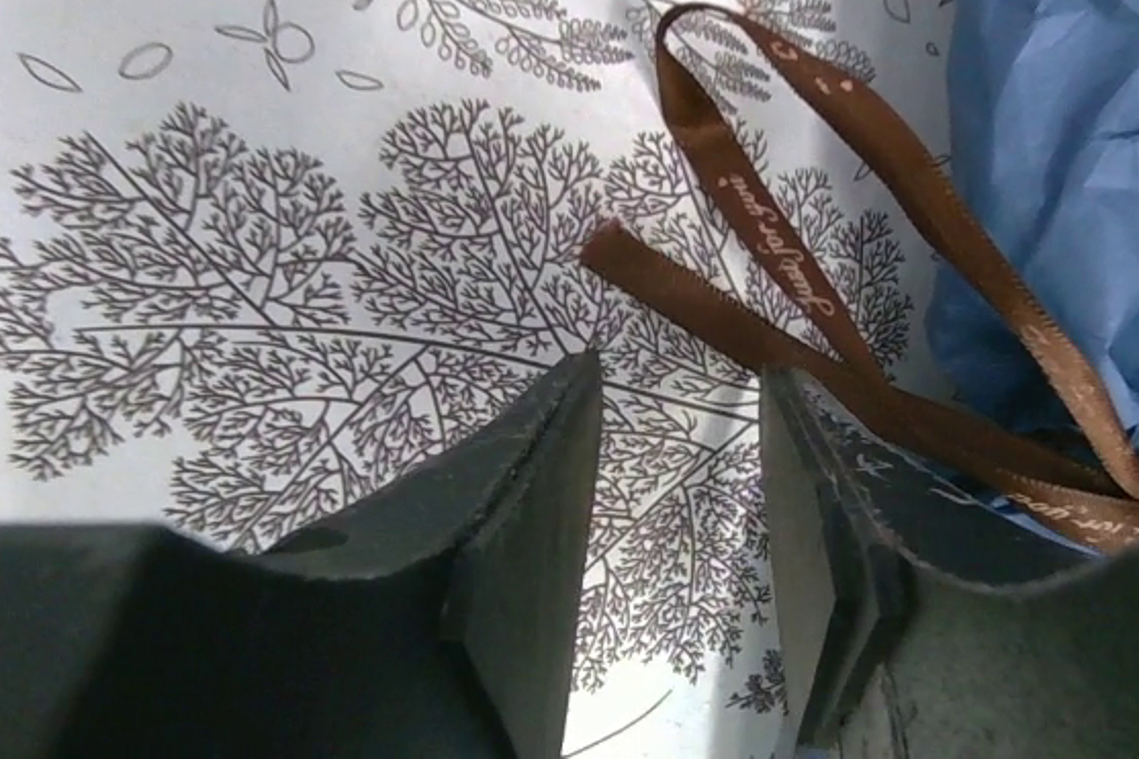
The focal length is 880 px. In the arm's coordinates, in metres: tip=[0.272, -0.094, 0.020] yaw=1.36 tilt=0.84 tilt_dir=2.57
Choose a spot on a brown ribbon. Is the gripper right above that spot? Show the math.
Brown ribbon: pixel (1125, 502)
Spot straight below the gripper: (659, 375)
Error right in the image ≈ 0.059 m
Error up in the image ≈ -0.014 m
Image right, in the arm's axes = (cos(yaw), sin(yaw)) = (cos(1.36), sin(1.36)) = (0.209, 0.978)
Image up, in the arm's axes = (-sin(yaw), cos(yaw)) = (-0.978, 0.209)
Move = error right × image right + error up × image up = 0.059 × (0.209, 0.978) + (-0.014) × (-0.978, 0.209) = (0.026, 0.055) m
Goal = tip + move = (0.272, -0.094) + (0.026, 0.055) = (0.298, -0.039) m
Distance to move = √(0.026² + 0.055²) = 0.061 m
Lined up (within 0.02 m)? 0.061 ≥ 0.02, so no
